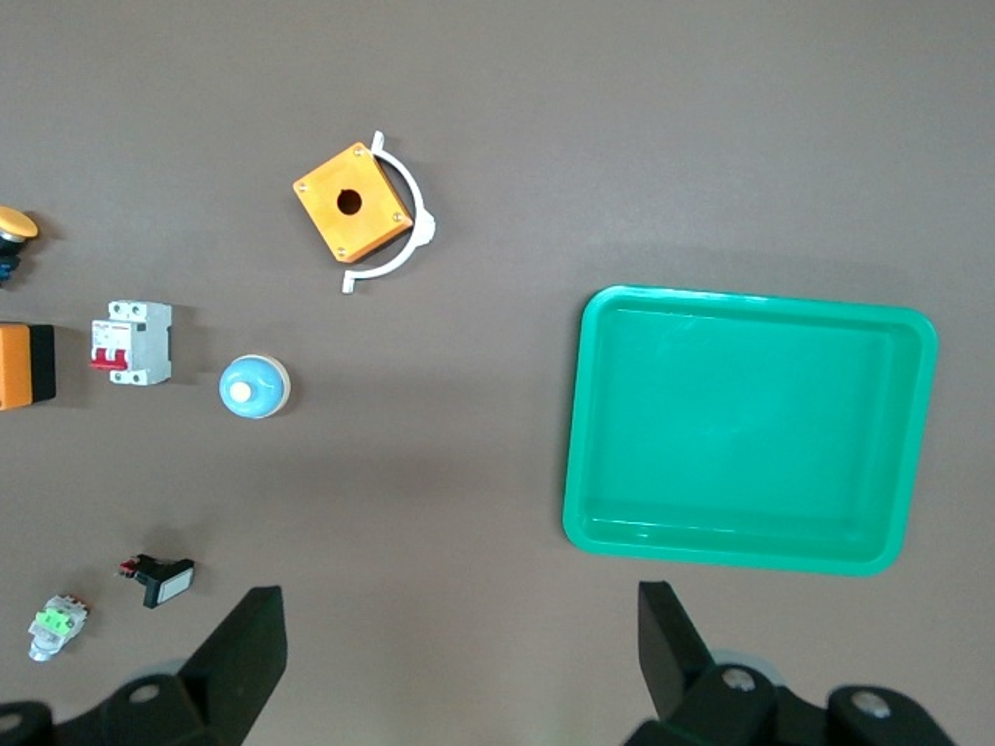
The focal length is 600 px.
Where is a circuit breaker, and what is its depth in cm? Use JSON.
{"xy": [129, 348], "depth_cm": 53.3}
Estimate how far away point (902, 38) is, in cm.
54.1
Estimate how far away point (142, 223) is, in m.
0.582
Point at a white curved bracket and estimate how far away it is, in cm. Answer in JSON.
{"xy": [423, 232], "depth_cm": 55.8}
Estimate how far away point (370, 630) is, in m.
0.634
